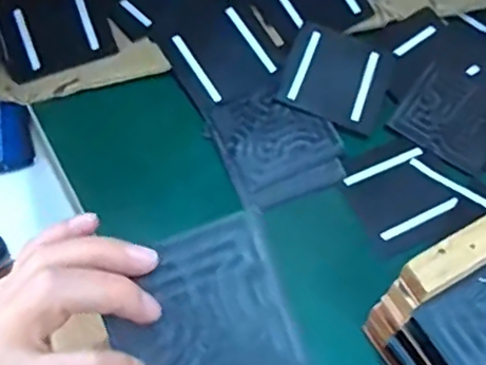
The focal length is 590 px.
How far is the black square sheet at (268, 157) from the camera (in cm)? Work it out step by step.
Edge pixels: (224, 165), (333, 125)
True size ≈ 8.5 cm
Apparent size = √((333 − 224)² + (165 − 125)²) = 116 px
Depth = focal length × true size ÷ apparent size = 590 × 8.5 ÷ 116 = 43.2 cm
